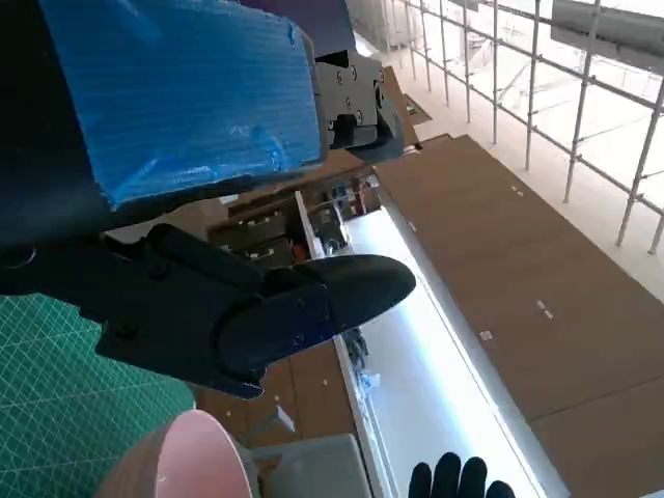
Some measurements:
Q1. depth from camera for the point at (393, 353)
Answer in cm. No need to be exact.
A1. 257cm or so.

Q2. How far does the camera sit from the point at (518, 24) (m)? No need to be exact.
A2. That's 3.23m.

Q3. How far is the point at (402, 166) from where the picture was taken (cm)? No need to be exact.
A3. 340cm.

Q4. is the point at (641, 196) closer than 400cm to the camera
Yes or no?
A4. Yes.

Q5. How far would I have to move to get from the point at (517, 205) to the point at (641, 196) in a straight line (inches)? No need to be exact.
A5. My estimate is 29in.

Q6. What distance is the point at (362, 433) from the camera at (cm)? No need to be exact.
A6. Maybe 192cm.

